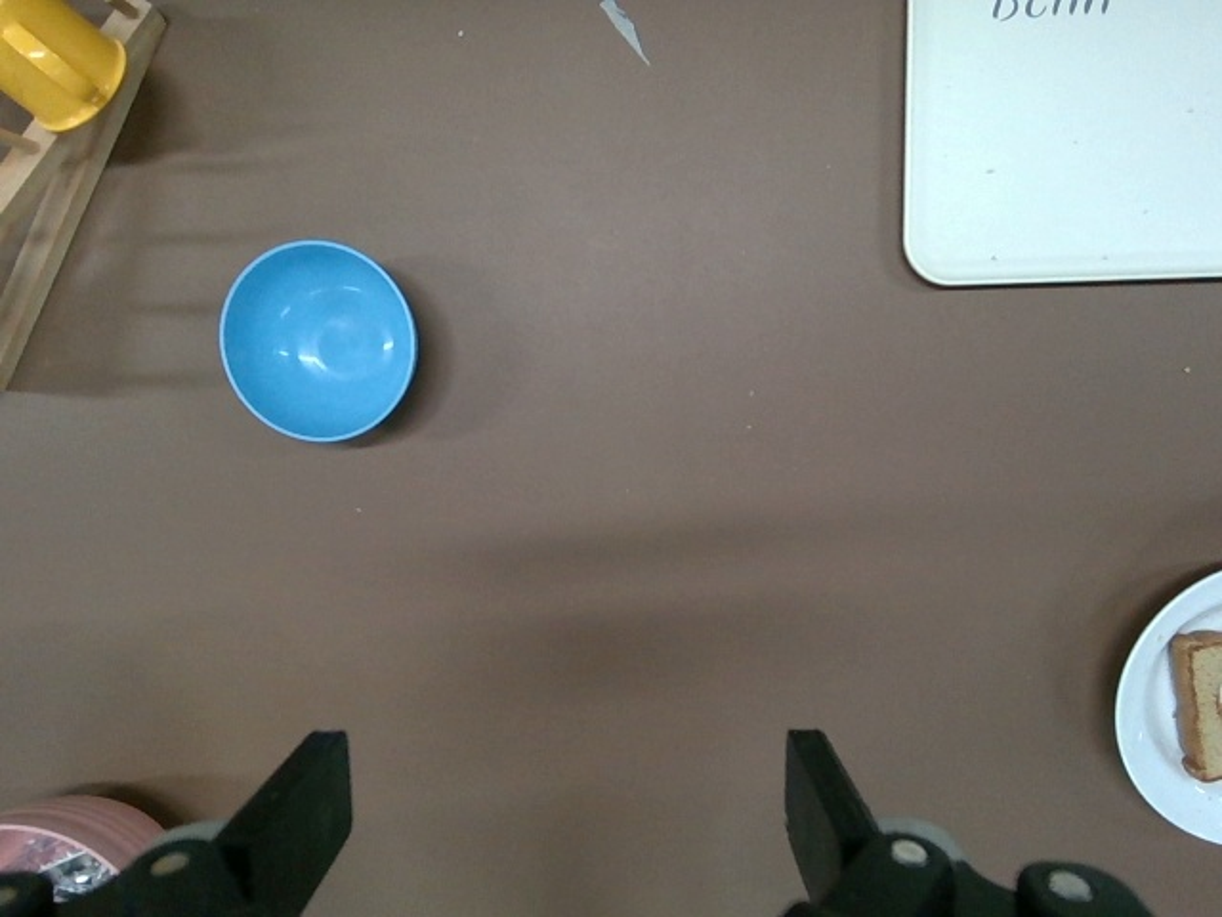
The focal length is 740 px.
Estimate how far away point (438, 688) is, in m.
0.578
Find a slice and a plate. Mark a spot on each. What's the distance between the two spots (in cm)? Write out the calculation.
Slice: at (1194, 650), depth ≈ 52.8 cm
Plate: at (1190, 803), depth ≈ 55.4 cm
Gap across the image ≈ 12.2 cm
Depth gap = 55.4 - 52.8 = 2.6 cm
Straight-line distance = sqrt(gap across the image^2 + depth gap^2) = sqrt(12.2^2 + 2.6^2) = 12.5 cm
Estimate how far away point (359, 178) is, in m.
0.531
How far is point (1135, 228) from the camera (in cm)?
51.7
